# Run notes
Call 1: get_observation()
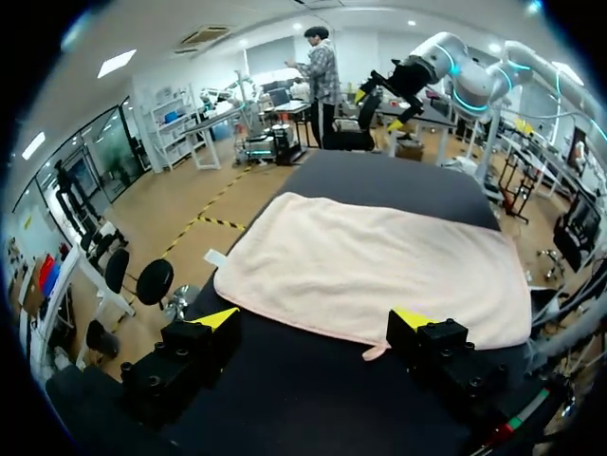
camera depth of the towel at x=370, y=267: 0.4 meters
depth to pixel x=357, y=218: 0.4 meters
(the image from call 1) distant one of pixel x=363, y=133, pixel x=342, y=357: Pixel x=363, y=133
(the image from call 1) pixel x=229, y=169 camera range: 2.3 meters
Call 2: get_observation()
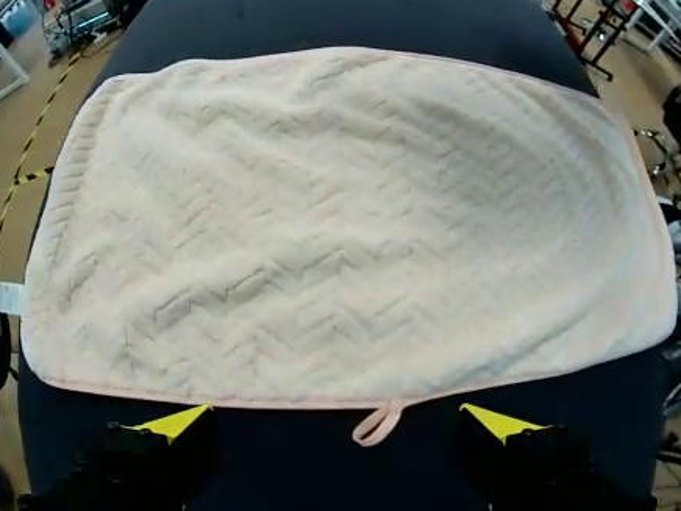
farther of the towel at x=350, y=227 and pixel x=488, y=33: Pixel x=488, y=33
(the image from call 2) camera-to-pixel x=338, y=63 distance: 0.3 meters
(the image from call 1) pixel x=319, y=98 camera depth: 1.7 meters
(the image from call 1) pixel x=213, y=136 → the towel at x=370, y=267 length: 4.1 meters
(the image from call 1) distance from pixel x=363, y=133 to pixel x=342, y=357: 1.9 meters
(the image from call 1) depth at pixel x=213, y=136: 3.3 meters
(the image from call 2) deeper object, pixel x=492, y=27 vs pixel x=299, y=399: Pixel x=492, y=27
